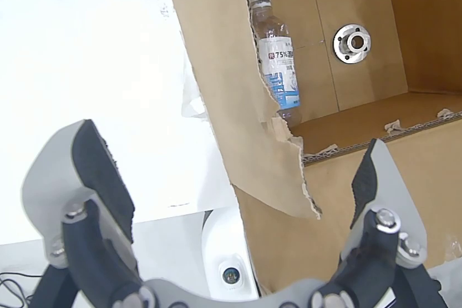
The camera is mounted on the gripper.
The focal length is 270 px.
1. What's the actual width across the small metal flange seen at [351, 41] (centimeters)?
6 centimeters
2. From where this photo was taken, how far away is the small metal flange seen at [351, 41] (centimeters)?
39 centimeters
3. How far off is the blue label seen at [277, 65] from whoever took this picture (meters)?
0.34 meters
